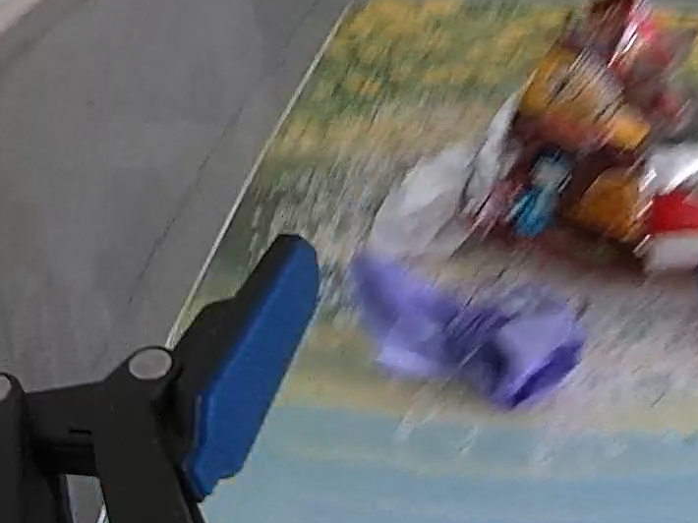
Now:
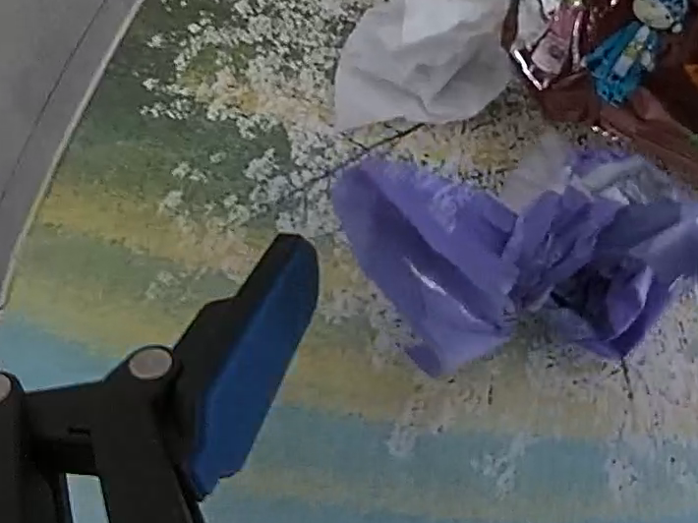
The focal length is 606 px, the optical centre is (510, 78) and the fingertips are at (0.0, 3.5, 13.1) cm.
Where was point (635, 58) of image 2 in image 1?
[545, 205]
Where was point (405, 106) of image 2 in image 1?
[407, 249]
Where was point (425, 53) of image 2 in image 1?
[419, 217]
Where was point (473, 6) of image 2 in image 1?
[446, 184]
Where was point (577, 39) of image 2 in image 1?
[508, 199]
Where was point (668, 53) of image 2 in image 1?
[566, 199]
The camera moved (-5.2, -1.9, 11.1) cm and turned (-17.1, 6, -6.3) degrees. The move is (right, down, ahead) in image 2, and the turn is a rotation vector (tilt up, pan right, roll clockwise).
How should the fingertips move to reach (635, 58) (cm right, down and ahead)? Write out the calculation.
Same point in image 1: (545, 205)
Lens distortion: small
Corrected for the turn = (545, 205) rotated by (17.1, -6, 6.3) degrees = (477, 22)
Parallax in x = 477 - 635 = -158 px
Pixels from centre = 477 - 510 = -33 px
Depth = (focal length * move right - pixels from centre * move ahead) / parallax = (606 * (-5.2) - (-33) * 11.1) / (-158) = (-3151.2 - (-366.3)) / (-158) = -2784.9 / (-158) = 17.6 cm
Right of the camera = (x - centre x) * depth / focal length = (635 - 510) * 17.6 / 606 = 3.6 cm
Down from the camera = (y - centre y) * depth / focal length = (58 - 78) * 17.6 / 606 = -0.6 cm
Offset = (right, down, depth) - fingertips = (3.6, -0.6, 17.6) - (0.0, 3.5, 13.1) = (3.6, -4.1, 4.5) cm
Is that point where the fingertips would close? no
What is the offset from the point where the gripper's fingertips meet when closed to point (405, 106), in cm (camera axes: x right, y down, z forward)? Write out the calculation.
Same point in image 1: (407, 249)
Lens distortion: too large to triangulate
Depth by eye ≈ 18.2 cm
Right of the camera = (x - centre x) * depth / focal length = (405 - 510) * 18.2 / 606 = -3.2 cm
Down from the camera = (y - centre y) * depth / focal length = (106 - 78) * 18.2 / 606 = 0.8 cm
Offset = (right, down, depth) - fingertips = (-3.2, 0.8, 18.2) - (0.0, 3.5, 13.1) = (-3.2, -2.7, 5.1) cm
Is that point where the fingertips would close? no
